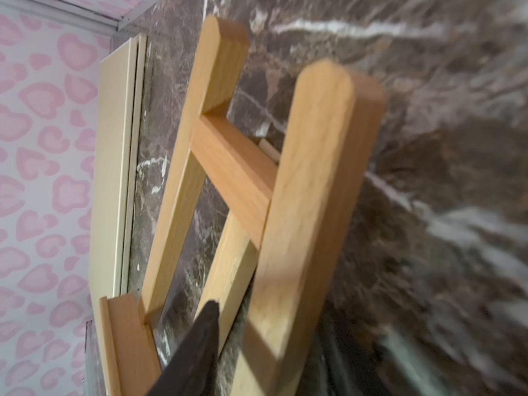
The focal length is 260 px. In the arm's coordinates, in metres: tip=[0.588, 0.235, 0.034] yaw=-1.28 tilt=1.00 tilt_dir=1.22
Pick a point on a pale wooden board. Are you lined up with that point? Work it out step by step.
Pale wooden board: pixel (339, 99)
Where the gripper would land if it went straight down: (267, 314)
Gap right in the image ≈ 0.041 m
Gap up in the image ≈ 0.062 m
Image right, in the arm's axes = (cos(yaw), sin(yaw)) = (cos(-1.28), sin(-1.28)) = (0.287, -0.958)
Image up, in the arm's axes = (-sin(yaw), cos(yaw)) = (0.958, 0.287)
Move = gap right × image right + gap up × image up = 0.041 × (0.287, -0.958) + 0.062 × (0.958, 0.287) = (0.071, -0.021) m
Target = tip + move = (0.588, 0.235) + (0.071, -0.021) = (0.659, 0.214) m
Distance to move = √(0.071² + (-0.021)²) = 0.074 m
Lined up (within 0.02 m)? 0.074 ≥ 0.02, so no
